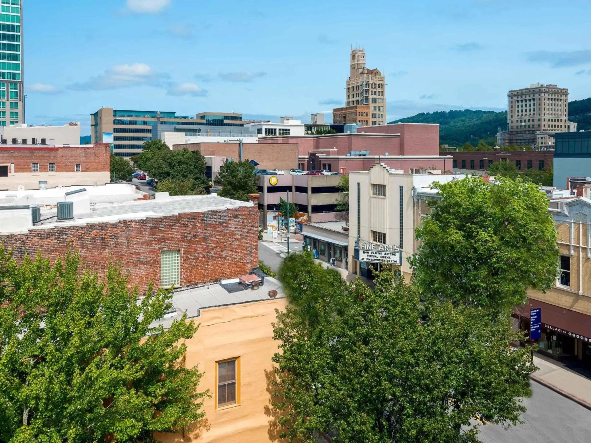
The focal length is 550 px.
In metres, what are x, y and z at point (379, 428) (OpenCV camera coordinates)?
(2.49, 6.13, 16.33)

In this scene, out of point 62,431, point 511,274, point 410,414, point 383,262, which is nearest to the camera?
point 62,431

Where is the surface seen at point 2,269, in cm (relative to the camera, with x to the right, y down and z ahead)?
(-784, 128, 1498)

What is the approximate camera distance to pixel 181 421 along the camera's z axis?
51.2 feet

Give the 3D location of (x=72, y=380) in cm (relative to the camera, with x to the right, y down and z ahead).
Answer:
(-510, 363, 1275)

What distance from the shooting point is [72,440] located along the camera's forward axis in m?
12.5

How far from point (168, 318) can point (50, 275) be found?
4.52 m

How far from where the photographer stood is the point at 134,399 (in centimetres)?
1314

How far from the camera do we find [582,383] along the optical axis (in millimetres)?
28909

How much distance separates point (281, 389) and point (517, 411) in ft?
39.8

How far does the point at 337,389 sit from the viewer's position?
16.2 metres

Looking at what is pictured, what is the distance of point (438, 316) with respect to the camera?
58.1 ft

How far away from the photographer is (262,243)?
251ft

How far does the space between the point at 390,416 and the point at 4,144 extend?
6586 cm

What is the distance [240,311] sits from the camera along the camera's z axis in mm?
18558

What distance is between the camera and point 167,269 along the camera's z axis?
21.8m

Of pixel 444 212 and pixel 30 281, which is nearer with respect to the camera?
pixel 30 281

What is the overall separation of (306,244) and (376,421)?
171ft

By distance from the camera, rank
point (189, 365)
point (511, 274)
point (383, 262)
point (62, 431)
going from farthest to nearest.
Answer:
point (383, 262) → point (511, 274) → point (189, 365) → point (62, 431)

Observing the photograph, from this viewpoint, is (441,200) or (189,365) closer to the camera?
(189,365)

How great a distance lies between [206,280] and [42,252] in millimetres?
6192

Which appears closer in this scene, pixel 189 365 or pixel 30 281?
pixel 30 281

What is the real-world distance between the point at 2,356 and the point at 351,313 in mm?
9765
